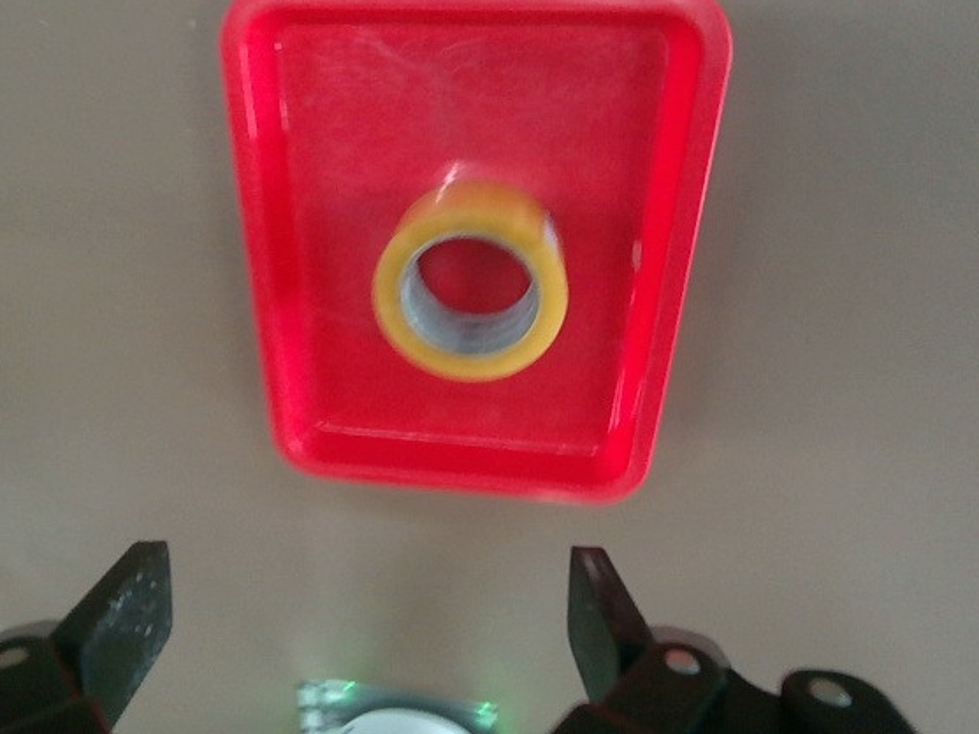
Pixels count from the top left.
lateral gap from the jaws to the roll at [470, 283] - right 4.6 centimetres
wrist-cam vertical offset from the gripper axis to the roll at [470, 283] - up 4.7 centimetres
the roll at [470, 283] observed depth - 44.9 centimetres
